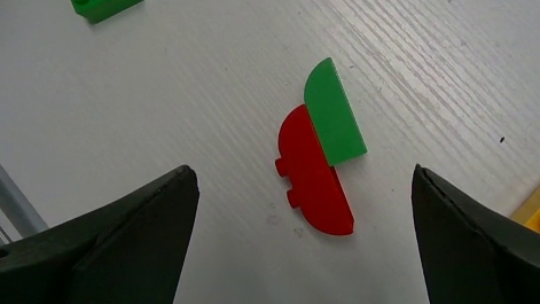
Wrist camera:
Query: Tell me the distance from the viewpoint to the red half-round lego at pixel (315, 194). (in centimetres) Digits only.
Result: 20.6
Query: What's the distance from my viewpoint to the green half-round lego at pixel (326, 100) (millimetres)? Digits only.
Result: 207
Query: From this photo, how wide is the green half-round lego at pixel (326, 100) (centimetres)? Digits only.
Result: 1.8
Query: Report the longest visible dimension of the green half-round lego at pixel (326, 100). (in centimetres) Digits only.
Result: 4.4
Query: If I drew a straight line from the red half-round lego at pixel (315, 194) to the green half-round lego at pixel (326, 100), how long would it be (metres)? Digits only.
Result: 0.043
